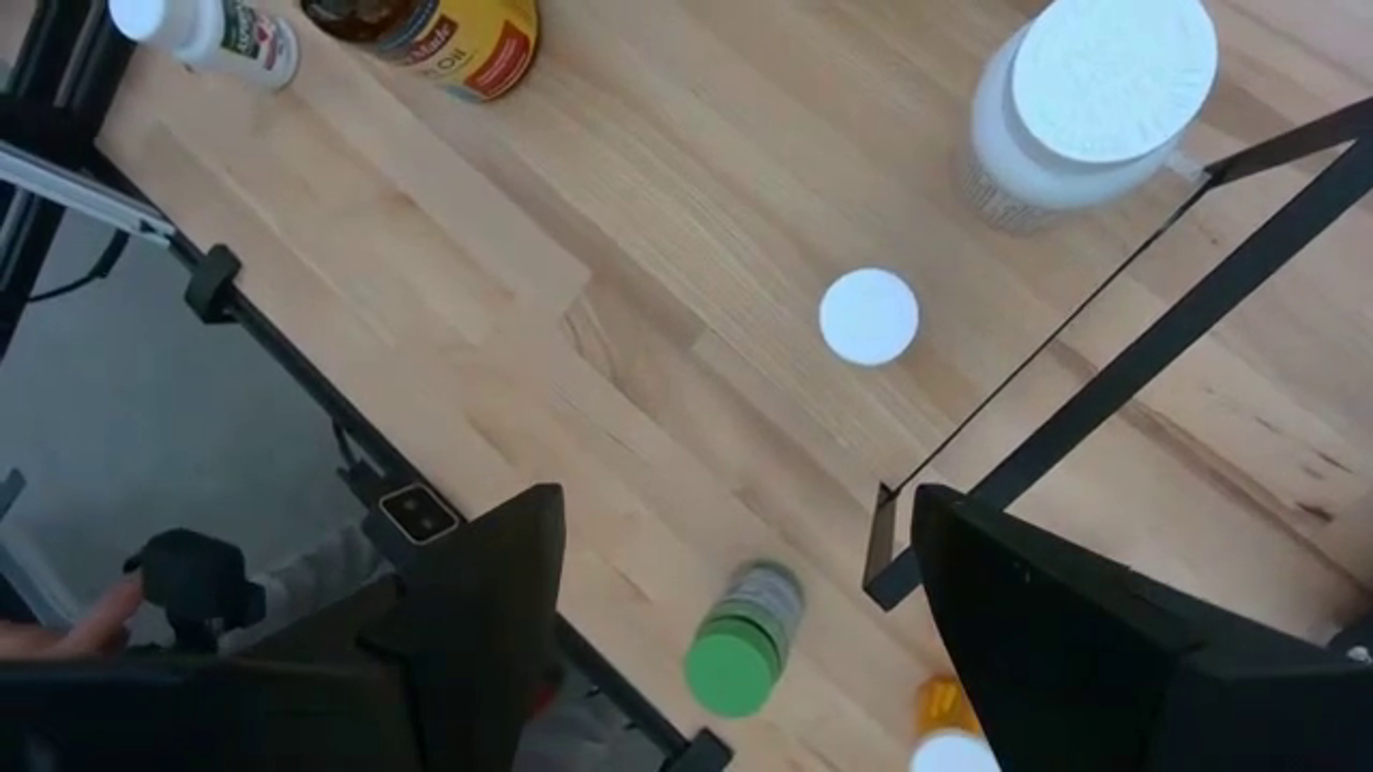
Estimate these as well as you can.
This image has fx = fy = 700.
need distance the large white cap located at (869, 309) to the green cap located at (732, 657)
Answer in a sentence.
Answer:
The distance from the large white cap located at (869, 309) to the green cap located at (732, 657) is 181 millimeters.
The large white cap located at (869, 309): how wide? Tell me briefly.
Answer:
The large white cap located at (869, 309) measures 37 millimeters across.
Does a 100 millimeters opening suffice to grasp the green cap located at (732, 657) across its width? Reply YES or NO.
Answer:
YES
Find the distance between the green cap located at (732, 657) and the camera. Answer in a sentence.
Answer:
Looking through the camera, the green cap located at (732, 657) is about 339 millimeters away.
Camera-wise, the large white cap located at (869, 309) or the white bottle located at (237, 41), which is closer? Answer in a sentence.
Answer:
Comparing the large white cap located at (869, 309) with the white bottle located at (237, 41), the nearer to the camera is the large white cap.
